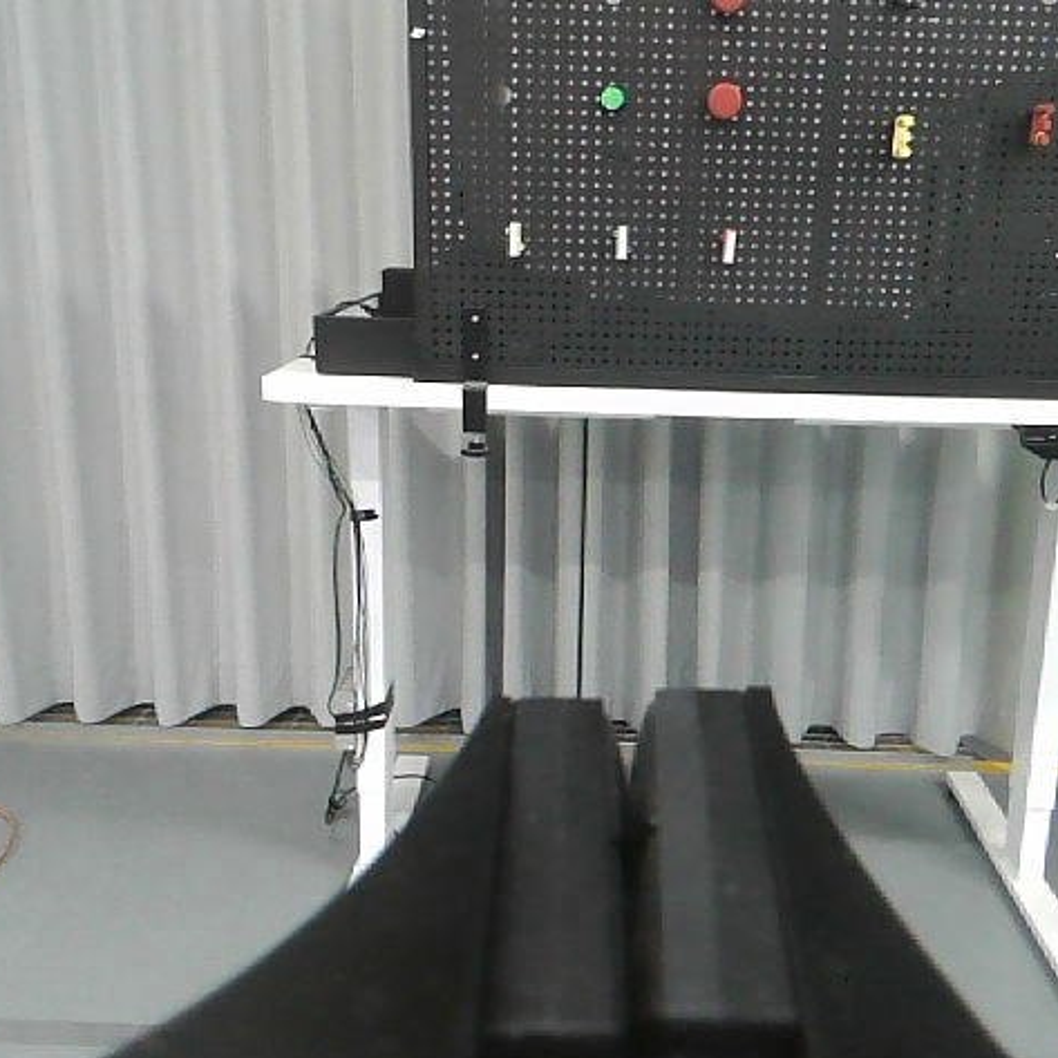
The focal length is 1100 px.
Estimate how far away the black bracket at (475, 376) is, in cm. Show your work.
Real span ≈ 17.7 cm
Edges: (475, 309), (475, 457)
Span in the image = 457 − 309 = 148 px
Distance from the camera = focal length × real span / span in the image = 1100 × 17.7 / 148 = 131.6 cm
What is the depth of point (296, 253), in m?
2.03
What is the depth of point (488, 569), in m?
2.12
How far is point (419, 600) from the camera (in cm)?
218.3
